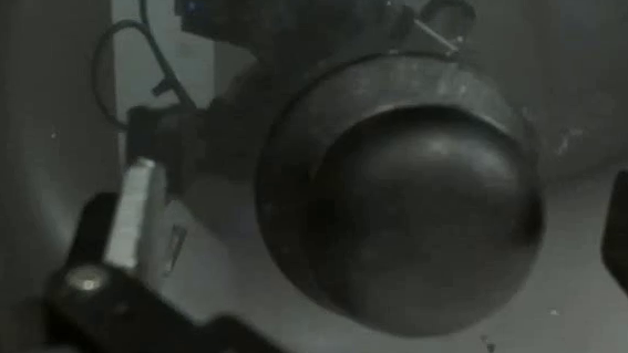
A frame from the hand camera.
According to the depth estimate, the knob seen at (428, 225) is 15.1 cm from the camera.
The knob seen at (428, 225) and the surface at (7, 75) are 11.0 cm apart.
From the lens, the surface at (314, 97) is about 16.1 cm away.
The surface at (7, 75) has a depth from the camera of 19.3 cm.
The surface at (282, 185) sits 16.0 cm from the camera.
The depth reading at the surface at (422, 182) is 15.0 cm.
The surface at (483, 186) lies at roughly 15.1 cm from the camera.
